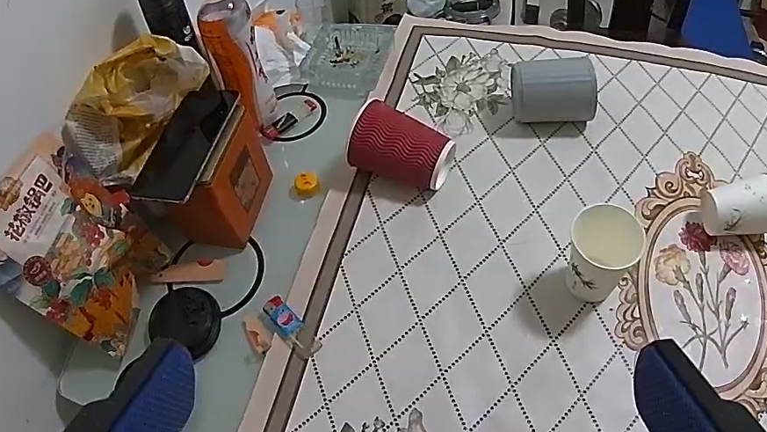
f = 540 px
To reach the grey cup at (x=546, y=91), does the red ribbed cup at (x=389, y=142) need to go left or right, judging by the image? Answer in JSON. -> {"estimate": "right"}
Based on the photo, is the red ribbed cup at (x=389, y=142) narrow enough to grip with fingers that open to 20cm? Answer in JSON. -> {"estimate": true}
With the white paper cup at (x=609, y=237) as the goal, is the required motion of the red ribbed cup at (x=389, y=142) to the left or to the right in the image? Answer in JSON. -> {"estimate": "right"}
